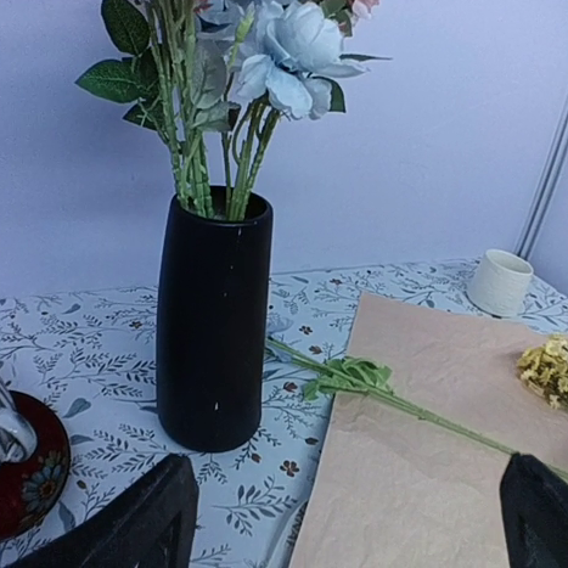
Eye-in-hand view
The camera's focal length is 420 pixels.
**Question:** Measure the straight-line distance from the striped cup at x=4, y=428 to the black vase at x=212, y=297. Answer in a sentence.
**Answer:** The segment joining the striped cup at x=4, y=428 and the black vase at x=212, y=297 has a length of 186 mm.

**Question:** Give me the width of the black vase, please. Answer in a sentence.
**Answer:** The physical width of the black vase comes out to 81 mm.

